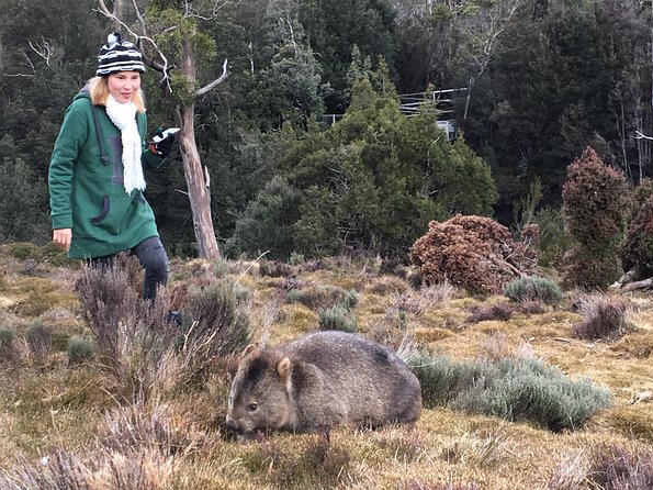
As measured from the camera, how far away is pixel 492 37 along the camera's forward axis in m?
41.9

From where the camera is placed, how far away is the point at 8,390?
4211 millimetres

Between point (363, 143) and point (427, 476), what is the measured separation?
82.6ft

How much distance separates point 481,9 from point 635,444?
48046 mm

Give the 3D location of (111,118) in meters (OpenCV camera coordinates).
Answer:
(-1.53, -0.90, 5.00)

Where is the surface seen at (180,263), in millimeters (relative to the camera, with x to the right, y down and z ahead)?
(-3438, 427, 16595)

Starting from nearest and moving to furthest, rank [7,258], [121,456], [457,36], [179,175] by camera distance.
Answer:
[121,456] → [7,258] → [179,175] → [457,36]

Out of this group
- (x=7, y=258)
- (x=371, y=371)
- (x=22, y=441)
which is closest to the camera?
(x=22, y=441)

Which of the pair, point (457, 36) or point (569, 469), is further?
point (457, 36)

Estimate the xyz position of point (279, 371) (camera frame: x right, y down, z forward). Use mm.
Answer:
(-249, 669, 3726)

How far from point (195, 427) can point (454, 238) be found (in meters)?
10.1

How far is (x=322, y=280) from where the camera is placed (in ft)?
43.2

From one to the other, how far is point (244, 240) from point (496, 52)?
68.1 ft

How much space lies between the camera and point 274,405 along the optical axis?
368 centimetres

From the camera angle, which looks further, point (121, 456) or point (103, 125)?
point (103, 125)

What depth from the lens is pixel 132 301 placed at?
14.9 feet

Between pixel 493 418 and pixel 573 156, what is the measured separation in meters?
33.2

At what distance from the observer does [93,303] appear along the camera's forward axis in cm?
476

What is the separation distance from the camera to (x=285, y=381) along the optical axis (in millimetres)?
3752

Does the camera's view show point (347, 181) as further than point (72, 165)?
Yes

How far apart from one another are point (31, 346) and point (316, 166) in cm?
2335

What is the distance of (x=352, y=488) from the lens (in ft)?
9.23

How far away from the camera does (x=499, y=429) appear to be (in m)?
4.00
